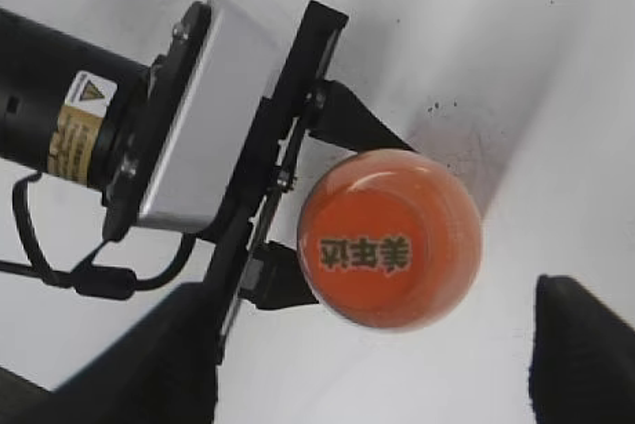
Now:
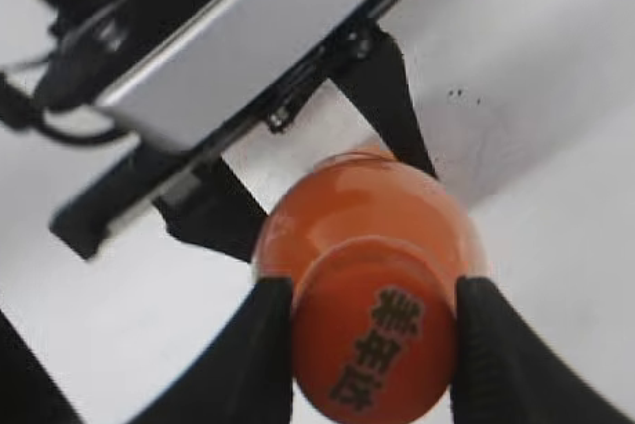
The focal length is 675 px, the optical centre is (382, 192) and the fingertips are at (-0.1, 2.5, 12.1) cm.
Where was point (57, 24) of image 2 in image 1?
[103, 196]
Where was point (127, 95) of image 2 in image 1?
[154, 200]
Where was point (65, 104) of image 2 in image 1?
[122, 231]
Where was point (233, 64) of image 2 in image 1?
[212, 142]
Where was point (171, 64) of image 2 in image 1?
[171, 163]
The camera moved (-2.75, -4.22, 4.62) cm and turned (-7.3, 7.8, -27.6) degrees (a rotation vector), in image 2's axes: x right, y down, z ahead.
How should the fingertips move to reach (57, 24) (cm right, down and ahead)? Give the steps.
In image 1: (103, 196)
Lens distortion: small
Without the rotation = (103, 196) rotated by (7.3, -7.8, 27.6) degrees = (39, -55)
Disparity in y = -55 - 24 = -79 px
Pixels from centre = -55 - 192 = -247 px
Depth = (focal length * move down - pixels from centre * move ahead) / disparity = (675 * (-4.22) - (-247) * 4.62) / (-79) = (-2848.5 - (-1141.14)) / (-79) = -1707.36 / (-79) = 21.6 cm
Right of the camera = (x - centre x) * depth / focal length = (57 - 382) * 21.6 / 675 = -10.4 cm
Down from the camera = (y - centre y) * depth / focal length = (24 - 192) * 21.6 / 675 = -5.4 cm
From the fingertips = (right, down, depth) - fingertips = (-10.4, -5.4, 21.6) - (-0.1, 2.5, 12.1) = (-10.3, -7.9, 9.5) cm
Between the fingers? no
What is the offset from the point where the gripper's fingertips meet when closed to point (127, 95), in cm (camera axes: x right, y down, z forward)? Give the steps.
In image 1: (154, 200)
Lens distortion: small
Without the rotation = (154, 200) rotated by (7.3, -7.8, 27.6) degrees = (90, -23)
Disparity in y = -23 - 95 = -118 px
Pixels from centre = -23 - 192 = -215 px
Depth = (focal length * move down - pixels from centre * move ahead) / disparity = (675 * (-4.22) - (-215) * 4.62) / (-118) = (-2848.5 - (-993.3)) / (-118) = -1855.2 / (-118) = 15.7 cm
Right of the camera = (x - centre x) * depth / focal length = (127 - 382) * 15.7 / 675 = -5.9 cm
Down from the camera = (y - centre y) * depth / focal length = (95 - 192) * 15.7 / 675 = -2.3 cm
From the fingertips = (right, down, depth) - fingertips = (-5.9, -2.3, 15.7) - (-0.1, 2.5, 12.1) = (-5.8, -4.8, 3.6) cm
Between the fingers? no
